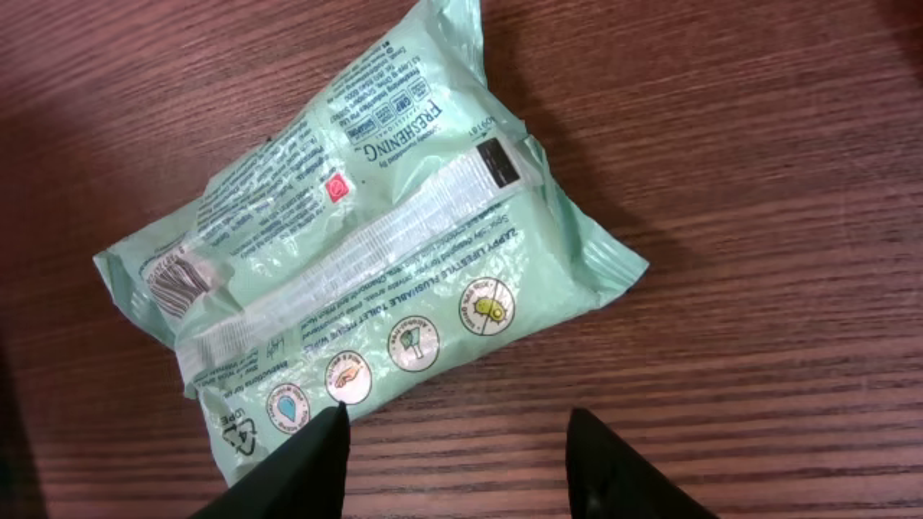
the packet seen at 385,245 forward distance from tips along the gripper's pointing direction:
0.027 m
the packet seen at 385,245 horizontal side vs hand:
left
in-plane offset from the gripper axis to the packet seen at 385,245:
left by 0.016 m, up by 0.029 m
